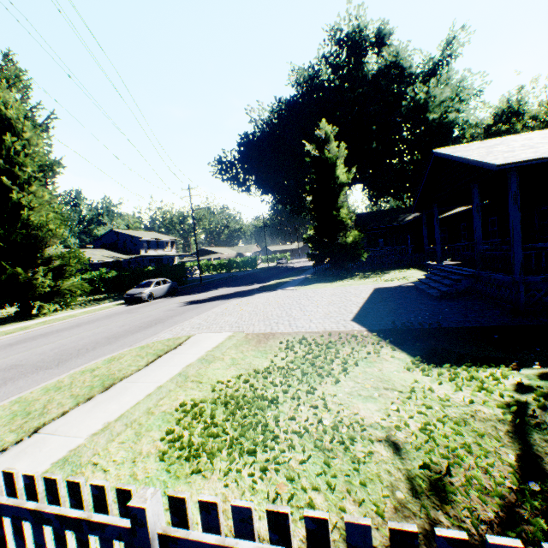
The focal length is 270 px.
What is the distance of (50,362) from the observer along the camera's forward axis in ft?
27.9

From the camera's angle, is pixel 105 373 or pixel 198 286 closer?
pixel 105 373

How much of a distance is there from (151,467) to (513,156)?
11.9 meters

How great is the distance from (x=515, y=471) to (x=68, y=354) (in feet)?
37.7

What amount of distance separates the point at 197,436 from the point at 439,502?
3.26 metres

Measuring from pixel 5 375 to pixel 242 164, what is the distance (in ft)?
161

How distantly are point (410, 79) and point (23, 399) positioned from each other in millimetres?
57083

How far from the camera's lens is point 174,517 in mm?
1552

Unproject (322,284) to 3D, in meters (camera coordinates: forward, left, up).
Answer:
(20.67, -3.65, -0.81)

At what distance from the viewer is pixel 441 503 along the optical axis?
315 cm

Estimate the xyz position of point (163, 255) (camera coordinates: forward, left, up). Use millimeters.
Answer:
(46844, 18811, 3147)

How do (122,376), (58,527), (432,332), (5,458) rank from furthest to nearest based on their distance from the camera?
1. (432,332)
2. (122,376)
3. (5,458)
4. (58,527)

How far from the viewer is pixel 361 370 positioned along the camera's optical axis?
5770 mm

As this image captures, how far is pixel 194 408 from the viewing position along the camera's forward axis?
483cm

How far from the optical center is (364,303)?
1227 centimetres

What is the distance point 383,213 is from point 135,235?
4033 cm

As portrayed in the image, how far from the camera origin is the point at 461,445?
3.77 meters

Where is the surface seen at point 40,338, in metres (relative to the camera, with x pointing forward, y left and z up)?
(12.20, 10.39, -2.88)

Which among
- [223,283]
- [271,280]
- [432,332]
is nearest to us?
[432,332]

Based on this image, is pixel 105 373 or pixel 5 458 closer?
pixel 5 458

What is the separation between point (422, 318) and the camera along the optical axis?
903 cm

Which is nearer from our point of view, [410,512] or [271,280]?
[410,512]

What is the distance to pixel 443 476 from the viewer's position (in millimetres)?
3438
